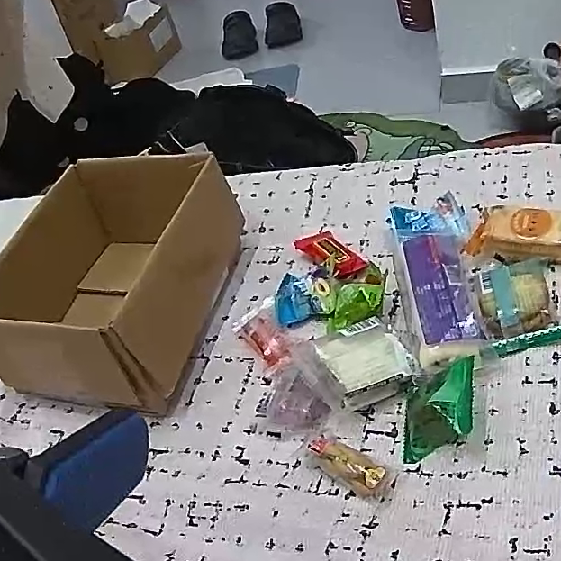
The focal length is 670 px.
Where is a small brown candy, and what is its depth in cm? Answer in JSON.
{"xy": [352, 465], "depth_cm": 38.7}
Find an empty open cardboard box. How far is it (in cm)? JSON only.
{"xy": [108, 279], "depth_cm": 60.1}
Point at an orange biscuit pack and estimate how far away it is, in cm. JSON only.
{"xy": [539, 235], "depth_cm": 48.0}
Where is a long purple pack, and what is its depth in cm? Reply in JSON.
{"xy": [432, 289], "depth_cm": 46.3}
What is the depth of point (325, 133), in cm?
138.8
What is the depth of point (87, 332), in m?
0.408
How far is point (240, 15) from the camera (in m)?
2.067
